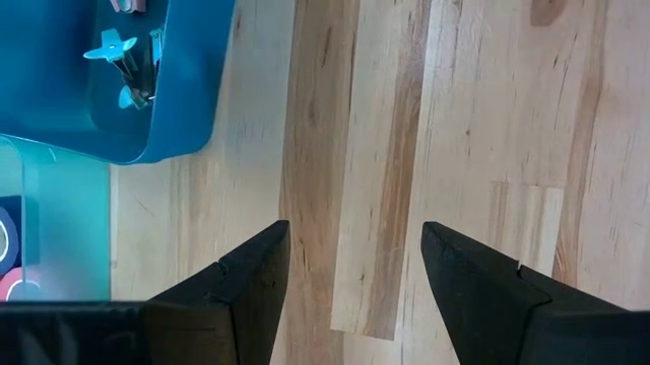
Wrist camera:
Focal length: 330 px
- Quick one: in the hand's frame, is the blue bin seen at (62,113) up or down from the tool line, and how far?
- You'd move 24 mm up.
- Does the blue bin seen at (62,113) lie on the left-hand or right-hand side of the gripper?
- Left, as far as I can tell.
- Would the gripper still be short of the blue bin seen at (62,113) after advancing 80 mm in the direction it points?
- Yes
